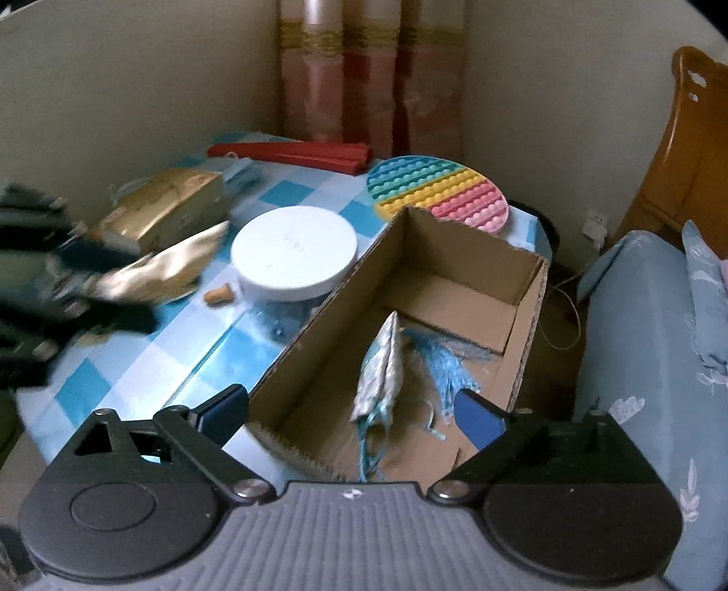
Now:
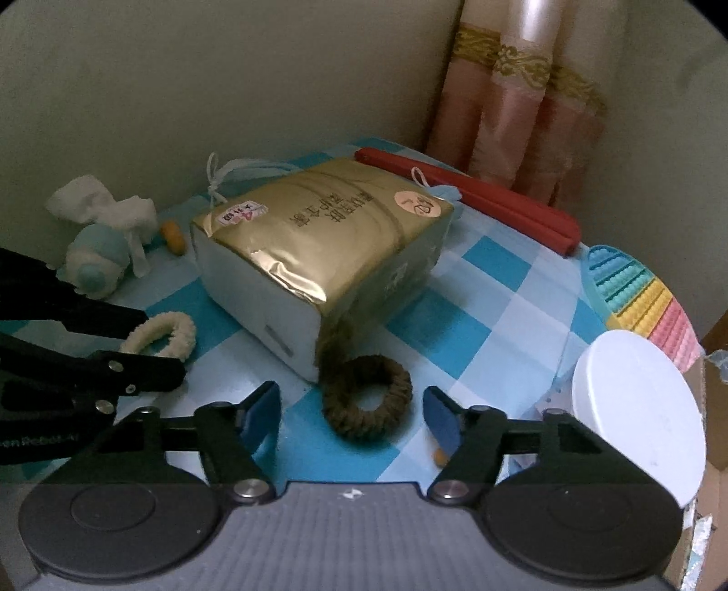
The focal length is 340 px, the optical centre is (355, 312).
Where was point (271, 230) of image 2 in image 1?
[126, 217]
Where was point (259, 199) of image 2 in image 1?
[124, 204]
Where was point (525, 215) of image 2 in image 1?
[319, 156]
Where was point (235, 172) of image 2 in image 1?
[122, 192]
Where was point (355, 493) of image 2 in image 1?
on the gripper
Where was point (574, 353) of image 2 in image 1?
hidden
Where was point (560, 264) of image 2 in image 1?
[345, 181]
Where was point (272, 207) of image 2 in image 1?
[128, 206]
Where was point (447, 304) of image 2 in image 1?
[235, 229]
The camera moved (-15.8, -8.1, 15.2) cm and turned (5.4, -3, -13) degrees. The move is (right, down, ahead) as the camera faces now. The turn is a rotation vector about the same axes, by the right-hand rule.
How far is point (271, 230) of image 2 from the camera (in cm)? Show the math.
In image 1: (126, 217)
Lens distortion: too large to triangulate
Depth by eye ≈ 15.1 cm
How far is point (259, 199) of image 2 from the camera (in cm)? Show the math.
In image 1: (124, 204)
Lens distortion: too large to triangulate
Depth by eye ≈ 16.9 cm
